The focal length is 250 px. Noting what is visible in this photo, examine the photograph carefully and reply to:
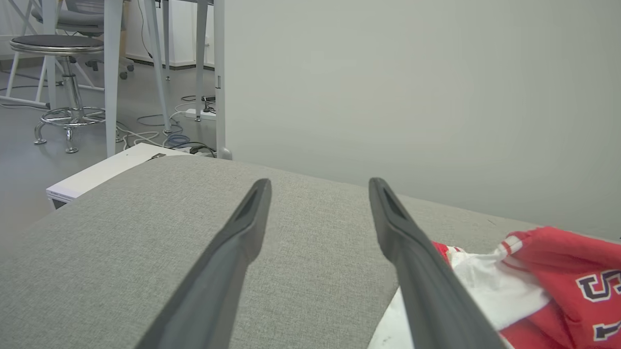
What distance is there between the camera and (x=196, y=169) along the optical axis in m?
0.432

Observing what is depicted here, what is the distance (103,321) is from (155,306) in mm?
39

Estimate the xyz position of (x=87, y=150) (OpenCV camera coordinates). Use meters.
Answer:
(-0.990, -0.106, 1.067)

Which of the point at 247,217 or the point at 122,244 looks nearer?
the point at 247,217

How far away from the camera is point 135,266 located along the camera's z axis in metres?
0.246

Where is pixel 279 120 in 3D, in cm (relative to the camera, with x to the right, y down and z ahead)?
(-8.4, -14.9, 67.9)

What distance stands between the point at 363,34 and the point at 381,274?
19.47 inches

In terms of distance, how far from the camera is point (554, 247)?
0.685ft

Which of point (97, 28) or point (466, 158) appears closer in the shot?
point (466, 158)

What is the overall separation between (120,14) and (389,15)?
873mm

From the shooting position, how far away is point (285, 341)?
208 millimetres

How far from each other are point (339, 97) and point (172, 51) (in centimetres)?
269.1

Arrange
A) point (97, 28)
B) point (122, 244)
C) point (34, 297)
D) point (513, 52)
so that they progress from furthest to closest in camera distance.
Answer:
point (97, 28) → point (513, 52) → point (122, 244) → point (34, 297)

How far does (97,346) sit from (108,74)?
1000 mm

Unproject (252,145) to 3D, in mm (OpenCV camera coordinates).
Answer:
(-172, -86, 738)

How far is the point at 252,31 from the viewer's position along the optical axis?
58.4cm

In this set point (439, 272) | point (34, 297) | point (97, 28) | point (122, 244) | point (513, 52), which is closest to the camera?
point (439, 272)

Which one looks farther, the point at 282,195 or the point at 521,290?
the point at 282,195

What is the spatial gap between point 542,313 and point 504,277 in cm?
3.8

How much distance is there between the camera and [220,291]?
6.3 centimetres

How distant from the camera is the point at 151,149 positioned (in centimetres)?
84.4

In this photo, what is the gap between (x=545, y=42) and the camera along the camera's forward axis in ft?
1.542

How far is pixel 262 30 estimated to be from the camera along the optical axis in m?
0.578
